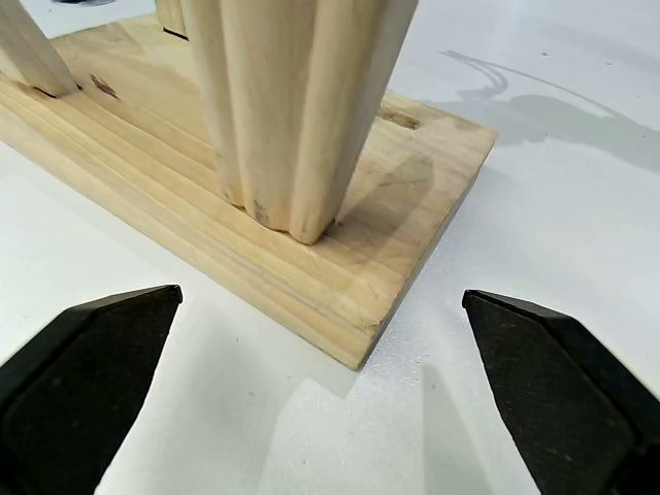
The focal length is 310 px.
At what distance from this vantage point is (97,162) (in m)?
0.131

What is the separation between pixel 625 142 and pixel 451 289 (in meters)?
0.220

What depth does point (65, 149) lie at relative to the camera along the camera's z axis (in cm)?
13.8

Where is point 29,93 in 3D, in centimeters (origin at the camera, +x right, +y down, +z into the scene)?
(-14.6, -8.6, 14.9)

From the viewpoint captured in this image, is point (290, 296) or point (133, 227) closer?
point (290, 296)

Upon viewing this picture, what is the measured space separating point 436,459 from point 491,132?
149mm

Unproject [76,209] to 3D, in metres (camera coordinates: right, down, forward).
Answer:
(-0.119, -0.028, 0.148)

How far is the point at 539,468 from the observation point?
65 millimetres

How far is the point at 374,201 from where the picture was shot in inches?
4.41

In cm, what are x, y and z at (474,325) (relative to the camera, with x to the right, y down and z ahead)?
(4.2, 1.6, 9.1)

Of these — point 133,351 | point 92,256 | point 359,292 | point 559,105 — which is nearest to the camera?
point 133,351

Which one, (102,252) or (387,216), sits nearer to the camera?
(387,216)

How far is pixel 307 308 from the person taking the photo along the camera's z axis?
105 mm

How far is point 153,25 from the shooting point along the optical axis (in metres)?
0.202

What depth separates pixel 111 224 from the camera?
0.476 feet

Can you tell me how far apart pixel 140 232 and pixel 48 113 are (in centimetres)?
6.9

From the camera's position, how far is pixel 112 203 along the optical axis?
143 mm

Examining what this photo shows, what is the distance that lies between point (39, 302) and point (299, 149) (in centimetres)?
11.6

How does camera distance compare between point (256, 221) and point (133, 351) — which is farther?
point (256, 221)

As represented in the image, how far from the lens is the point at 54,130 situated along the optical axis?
0.139 metres

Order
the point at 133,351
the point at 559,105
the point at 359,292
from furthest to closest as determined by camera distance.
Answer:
the point at 559,105 > the point at 359,292 > the point at 133,351

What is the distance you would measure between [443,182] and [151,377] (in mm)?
123

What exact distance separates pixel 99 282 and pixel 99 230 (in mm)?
30
